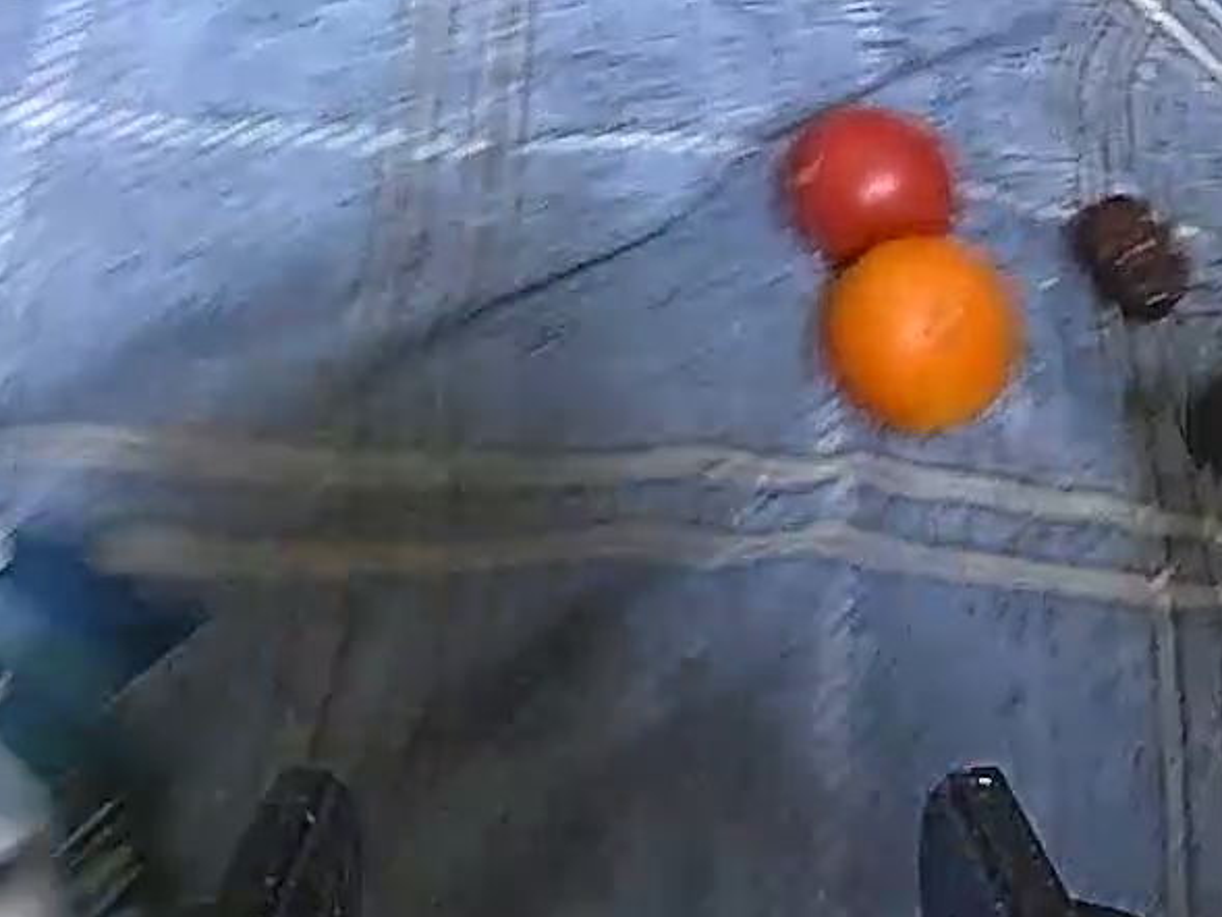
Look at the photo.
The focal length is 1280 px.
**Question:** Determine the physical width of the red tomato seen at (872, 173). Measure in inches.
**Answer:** 1.2 inches wide.

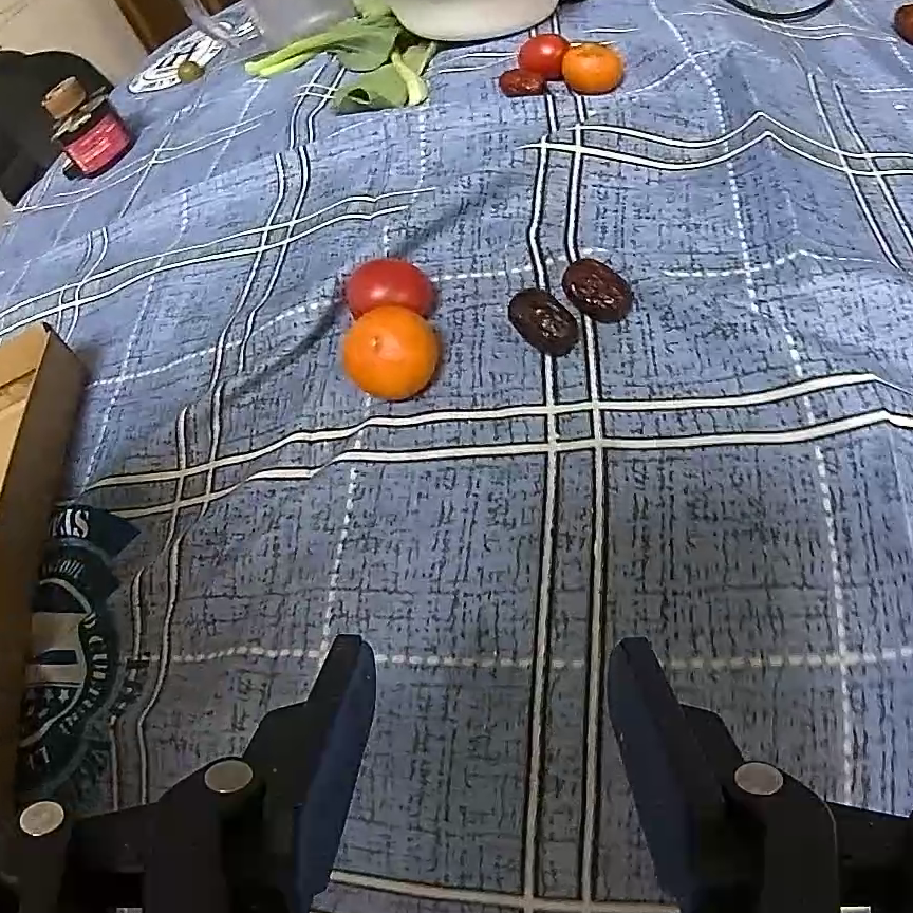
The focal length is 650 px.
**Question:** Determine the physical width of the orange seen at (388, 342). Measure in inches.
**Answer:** 1.4 inches wide.

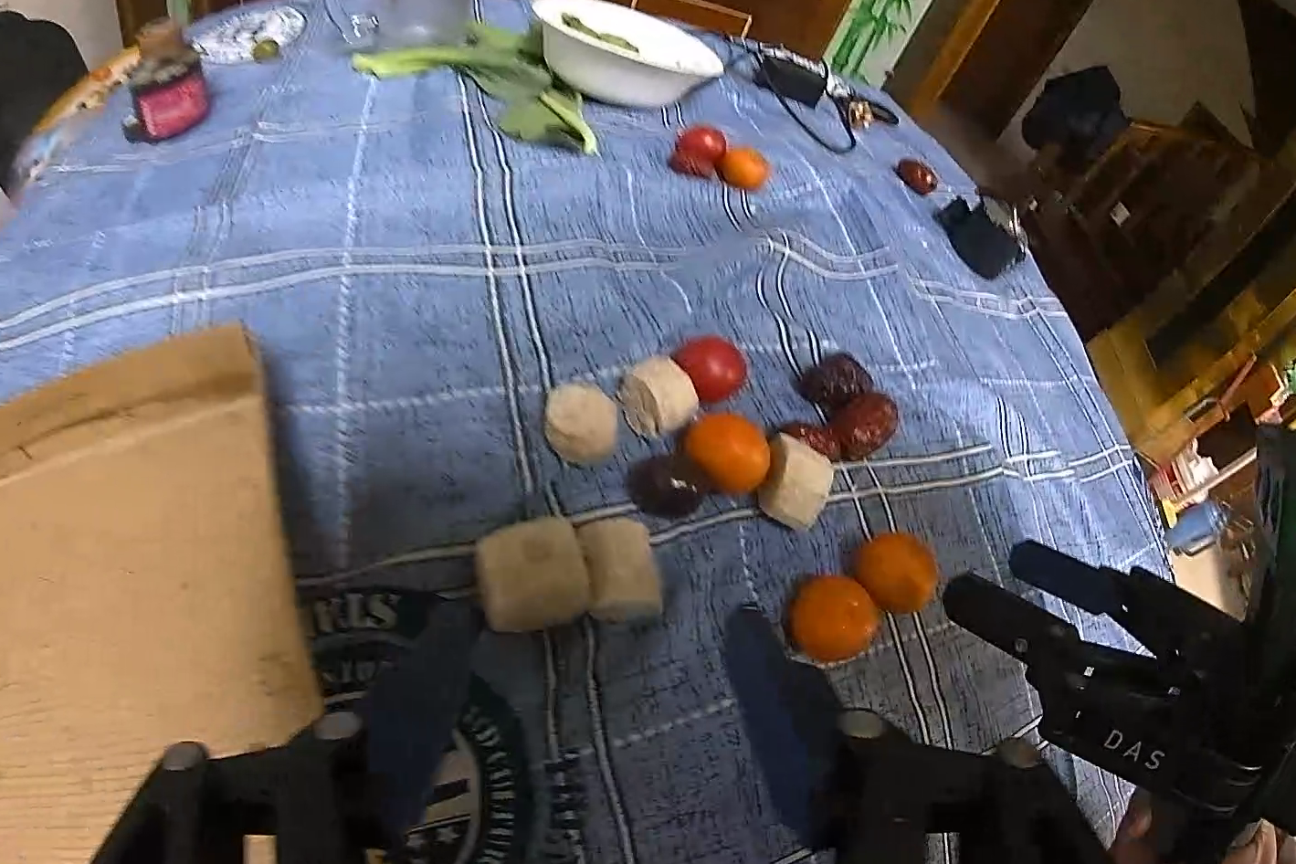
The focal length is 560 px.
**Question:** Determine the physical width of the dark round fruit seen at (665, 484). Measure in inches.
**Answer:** 1.2 inches wide.

